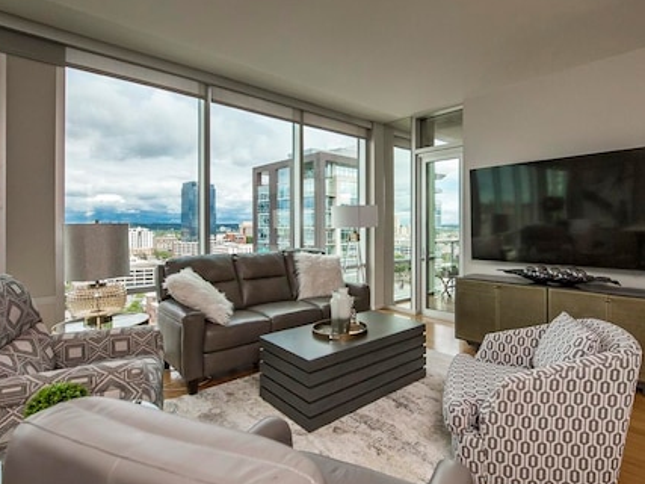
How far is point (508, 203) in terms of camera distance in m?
3.73

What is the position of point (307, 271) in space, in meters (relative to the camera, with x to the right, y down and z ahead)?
(-0.14, 0.29, 3.94)

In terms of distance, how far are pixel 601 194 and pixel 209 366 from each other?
3375 mm

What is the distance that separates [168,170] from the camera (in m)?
3.83

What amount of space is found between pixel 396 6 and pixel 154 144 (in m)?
2.48

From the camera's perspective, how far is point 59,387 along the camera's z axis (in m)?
1.25

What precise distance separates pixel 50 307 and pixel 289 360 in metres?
2.09

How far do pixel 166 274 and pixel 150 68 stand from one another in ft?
6.07

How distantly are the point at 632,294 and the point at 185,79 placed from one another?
13.9 feet

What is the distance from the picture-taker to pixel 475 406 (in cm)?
177

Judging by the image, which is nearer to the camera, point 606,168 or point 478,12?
point 478,12

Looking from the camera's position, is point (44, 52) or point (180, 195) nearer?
point (44, 52)

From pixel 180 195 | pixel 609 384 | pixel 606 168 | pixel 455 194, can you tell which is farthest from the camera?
pixel 455 194

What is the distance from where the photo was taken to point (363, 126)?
17.5 ft

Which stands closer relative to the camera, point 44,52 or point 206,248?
point 44,52

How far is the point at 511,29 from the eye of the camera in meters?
2.73

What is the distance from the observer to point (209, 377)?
2899mm

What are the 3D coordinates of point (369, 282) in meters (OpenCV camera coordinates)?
(0.68, 0.57, 5.50)

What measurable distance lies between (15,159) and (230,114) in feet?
6.21

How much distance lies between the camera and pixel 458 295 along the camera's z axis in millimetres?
3781

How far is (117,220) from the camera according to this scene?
3.61 metres

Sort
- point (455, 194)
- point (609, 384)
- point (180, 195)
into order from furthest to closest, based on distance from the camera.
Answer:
point (455, 194)
point (180, 195)
point (609, 384)

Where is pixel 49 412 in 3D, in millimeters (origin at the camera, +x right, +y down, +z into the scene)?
(-442, 276, 664)
